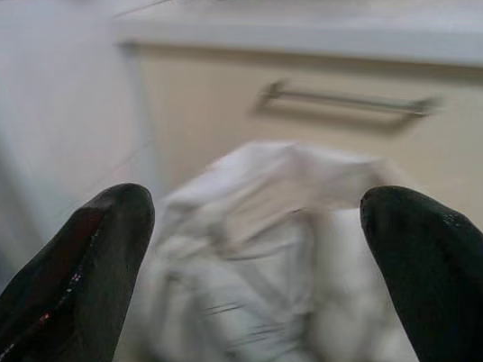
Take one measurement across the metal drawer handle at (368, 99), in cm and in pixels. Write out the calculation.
True size ≈ 19.4 cm
Endpoints: (264, 92), (439, 104)
Size in pixels = √((439 - 264)² + (104 - 92)²) = 175 px
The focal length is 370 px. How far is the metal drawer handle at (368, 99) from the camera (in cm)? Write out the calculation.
Distance = focal length · true size / size in pixels = 370 · 19.4 / 175 = 41.0 cm
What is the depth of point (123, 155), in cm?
58.1
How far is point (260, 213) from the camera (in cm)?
39.6
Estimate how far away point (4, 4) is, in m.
0.376
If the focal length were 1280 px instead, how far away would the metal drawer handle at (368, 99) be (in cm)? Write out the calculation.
Distance = focal length · true size / size in pixels = 1280 · 19.4 / 175 = 141.9 cm
